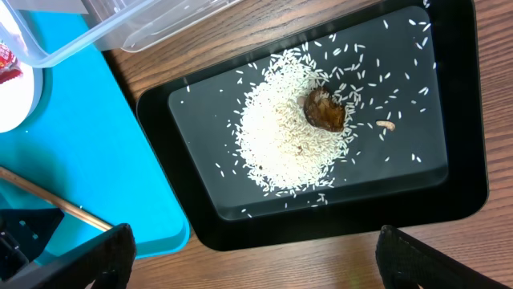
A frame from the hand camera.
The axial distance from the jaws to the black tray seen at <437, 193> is 13.4 centimeters.
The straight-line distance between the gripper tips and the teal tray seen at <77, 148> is 31.8 centimeters.
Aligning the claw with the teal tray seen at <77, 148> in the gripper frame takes 22.2 centimeters left and 6.9 centimeters down.
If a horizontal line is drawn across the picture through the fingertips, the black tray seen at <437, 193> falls above it.
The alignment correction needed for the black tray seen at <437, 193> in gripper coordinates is 17.4 centimeters right and 7.5 centimeters down.
